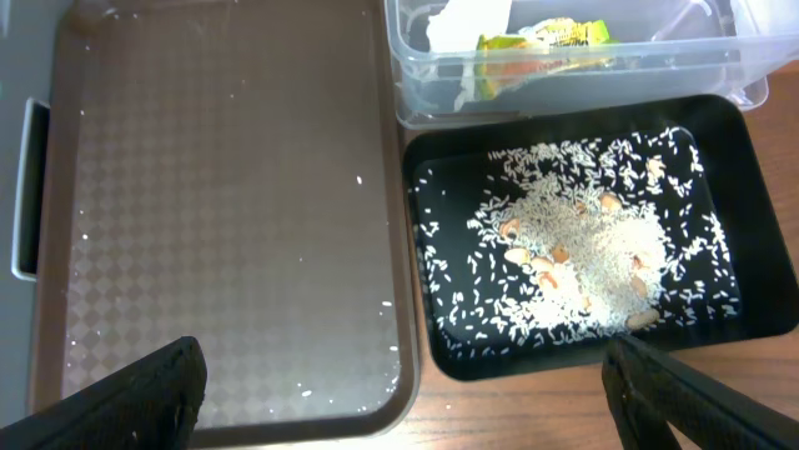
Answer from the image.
Give the lateral move that would center the gripper on the black tray at (705, 114). No need to be exact.
0.25 metres to the right
how far do the fingers have to go forward to get to the black tray at (705, 114)
No need to be exact.
0.27 metres
How far ahead along the tool axis is the brown serving tray at (226, 229) from the TCP? No need to be exact.
0.24 metres
Is the brown serving tray at (226, 229) on the gripper's right or left side?
left
Does the hand have to go higher or lower in its camera image to point at the black tray at (705, 114)?
up
